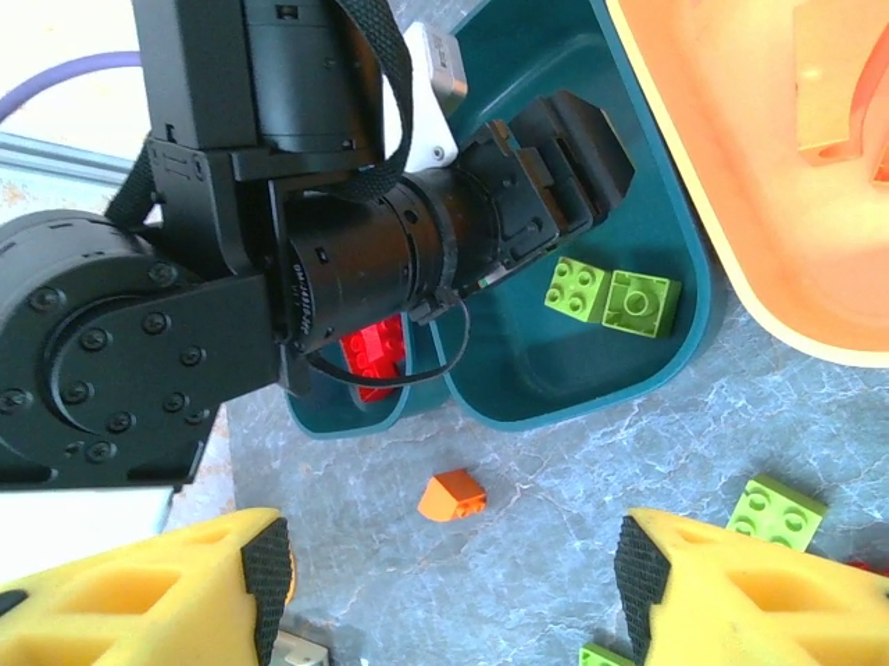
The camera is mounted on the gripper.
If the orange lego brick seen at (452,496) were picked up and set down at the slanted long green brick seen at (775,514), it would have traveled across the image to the right.
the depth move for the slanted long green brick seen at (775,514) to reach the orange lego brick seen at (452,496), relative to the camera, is farther
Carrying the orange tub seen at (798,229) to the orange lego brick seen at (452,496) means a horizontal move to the left in the frame.
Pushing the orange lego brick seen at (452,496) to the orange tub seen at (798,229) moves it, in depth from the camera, closer
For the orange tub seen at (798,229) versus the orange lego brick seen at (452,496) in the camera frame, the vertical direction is up.
